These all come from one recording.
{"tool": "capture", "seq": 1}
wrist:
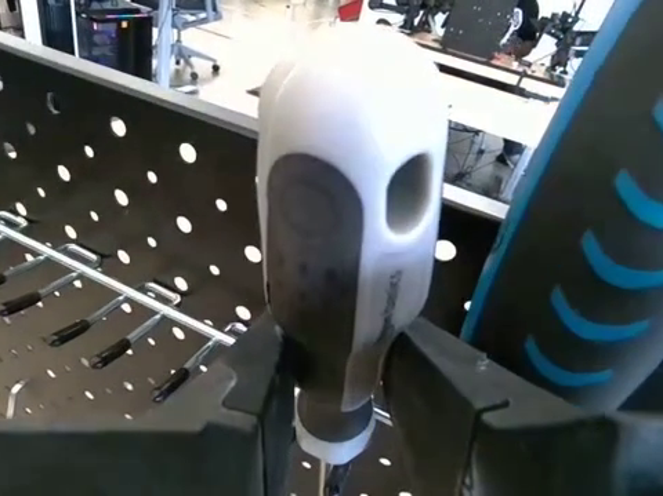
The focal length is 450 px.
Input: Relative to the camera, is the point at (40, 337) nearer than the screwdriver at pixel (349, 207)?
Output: nope
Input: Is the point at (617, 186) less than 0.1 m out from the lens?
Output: yep
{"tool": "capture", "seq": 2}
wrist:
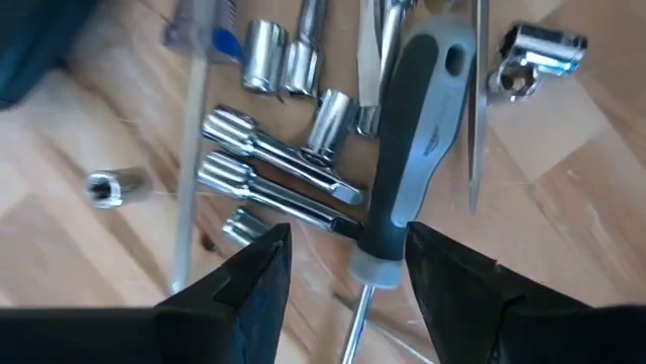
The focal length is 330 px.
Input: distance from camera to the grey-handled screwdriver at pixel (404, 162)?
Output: 0.119 m
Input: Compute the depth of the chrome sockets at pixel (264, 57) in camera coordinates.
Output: 0.127 m
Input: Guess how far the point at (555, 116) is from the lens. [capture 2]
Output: 0.139 m
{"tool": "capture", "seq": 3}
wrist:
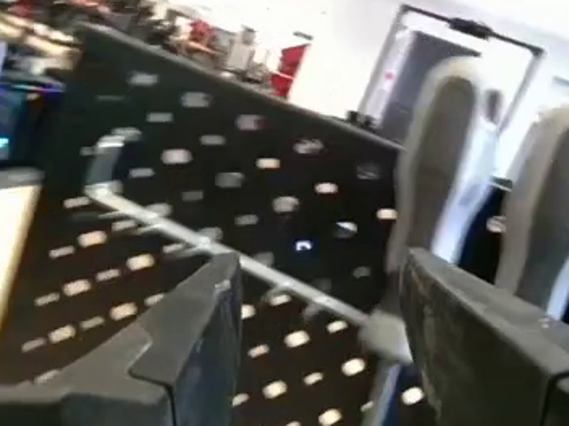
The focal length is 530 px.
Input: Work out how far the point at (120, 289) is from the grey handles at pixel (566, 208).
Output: 0.178 m
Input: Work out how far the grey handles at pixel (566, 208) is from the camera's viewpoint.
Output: 0.165 m
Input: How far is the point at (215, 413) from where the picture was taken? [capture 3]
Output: 0.083 m
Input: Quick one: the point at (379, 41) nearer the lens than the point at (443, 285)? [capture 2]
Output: nope
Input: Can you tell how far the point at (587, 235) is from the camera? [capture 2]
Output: 0.143 m
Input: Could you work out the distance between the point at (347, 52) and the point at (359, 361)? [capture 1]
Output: 0.054 m
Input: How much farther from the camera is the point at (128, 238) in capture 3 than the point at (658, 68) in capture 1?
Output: 0.161 m
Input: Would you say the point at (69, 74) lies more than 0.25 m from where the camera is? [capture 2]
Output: nope
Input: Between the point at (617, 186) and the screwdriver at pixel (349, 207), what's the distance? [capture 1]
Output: 0.044 m
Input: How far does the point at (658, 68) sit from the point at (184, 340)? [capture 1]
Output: 0.149 m
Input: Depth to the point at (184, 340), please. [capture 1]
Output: 0.159 m
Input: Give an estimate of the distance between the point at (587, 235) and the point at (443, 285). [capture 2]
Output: 0.104 m
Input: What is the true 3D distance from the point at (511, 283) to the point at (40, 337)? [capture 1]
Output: 0.206 m
